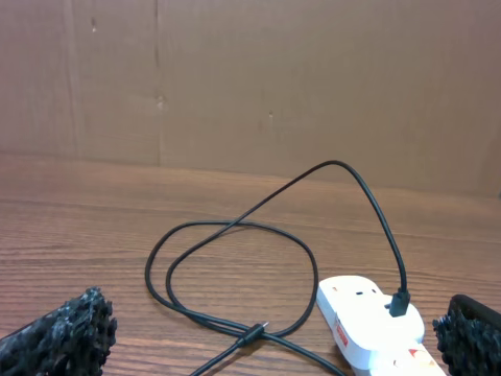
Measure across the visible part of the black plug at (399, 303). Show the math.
Real size ≈ 2.2 cm
Opposite edges: (395, 316), (404, 291)
Size in pixels = √((404 − 395)² + (316 − 291)²) = 27 px
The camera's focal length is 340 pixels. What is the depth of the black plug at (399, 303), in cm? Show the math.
Distance from the camera = focal length × real size / size in pixels = 340 × 2.2 / 27 = 27.7 cm
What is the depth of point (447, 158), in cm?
62.9
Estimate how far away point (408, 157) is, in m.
0.627
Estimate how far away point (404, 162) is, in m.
0.631
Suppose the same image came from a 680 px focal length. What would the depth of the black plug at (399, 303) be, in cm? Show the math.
Distance from the camera = focal length × real size / size in pixels = 680 × 2.2 / 27 = 55.4 cm
